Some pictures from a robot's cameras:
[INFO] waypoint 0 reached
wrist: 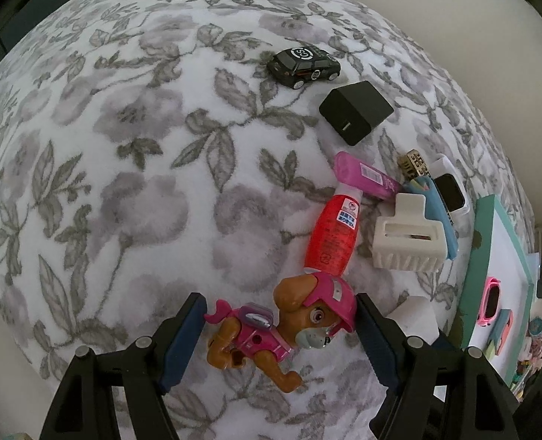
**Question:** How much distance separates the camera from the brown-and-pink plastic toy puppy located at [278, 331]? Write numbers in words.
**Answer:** ten centimetres

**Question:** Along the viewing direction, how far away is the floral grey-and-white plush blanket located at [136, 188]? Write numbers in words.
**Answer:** thirteen centimetres

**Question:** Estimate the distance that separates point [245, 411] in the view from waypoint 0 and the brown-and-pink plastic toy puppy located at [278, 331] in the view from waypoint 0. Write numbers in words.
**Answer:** eight centimetres

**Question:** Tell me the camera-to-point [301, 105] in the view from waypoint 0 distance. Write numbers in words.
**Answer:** seventeen centimetres

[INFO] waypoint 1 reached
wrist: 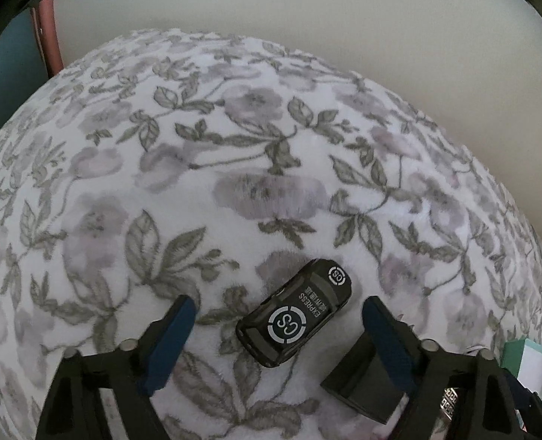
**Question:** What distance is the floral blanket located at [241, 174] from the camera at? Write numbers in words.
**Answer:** fifteen centimetres

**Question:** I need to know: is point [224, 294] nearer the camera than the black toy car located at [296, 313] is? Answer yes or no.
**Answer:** no

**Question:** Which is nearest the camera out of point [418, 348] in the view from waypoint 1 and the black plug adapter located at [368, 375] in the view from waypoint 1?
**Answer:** point [418, 348] in the view from waypoint 1

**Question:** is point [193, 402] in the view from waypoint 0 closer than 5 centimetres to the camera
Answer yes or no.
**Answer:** no

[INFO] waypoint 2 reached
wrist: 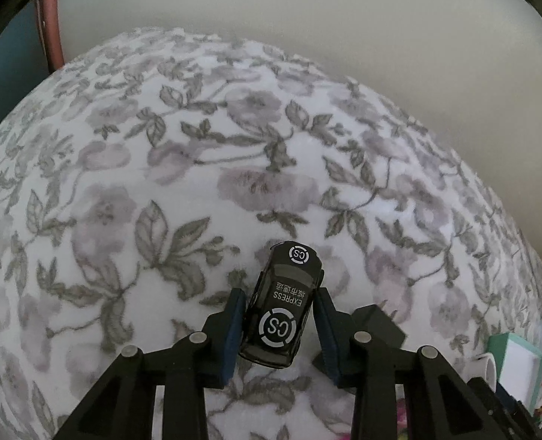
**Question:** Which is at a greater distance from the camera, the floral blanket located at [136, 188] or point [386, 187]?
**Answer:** point [386, 187]

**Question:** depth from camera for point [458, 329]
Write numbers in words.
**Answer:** fifteen centimetres

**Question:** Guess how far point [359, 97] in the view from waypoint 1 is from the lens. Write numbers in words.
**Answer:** twenty-five centimetres

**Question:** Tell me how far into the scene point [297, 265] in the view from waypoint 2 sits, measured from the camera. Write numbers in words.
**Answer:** twelve centimetres

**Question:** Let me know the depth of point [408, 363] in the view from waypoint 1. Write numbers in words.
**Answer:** six centimetres

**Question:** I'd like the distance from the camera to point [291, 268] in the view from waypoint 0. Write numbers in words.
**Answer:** fourteen centimetres

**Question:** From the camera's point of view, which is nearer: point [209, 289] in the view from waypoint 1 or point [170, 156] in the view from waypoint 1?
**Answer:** point [209, 289] in the view from waypoint 1

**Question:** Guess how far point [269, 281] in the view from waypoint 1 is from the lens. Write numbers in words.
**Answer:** thirteen centimetres

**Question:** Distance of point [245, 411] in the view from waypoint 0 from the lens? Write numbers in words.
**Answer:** eleven centimetres

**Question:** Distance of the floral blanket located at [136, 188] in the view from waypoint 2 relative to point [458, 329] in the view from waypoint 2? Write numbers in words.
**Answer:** thirty-two centimetres

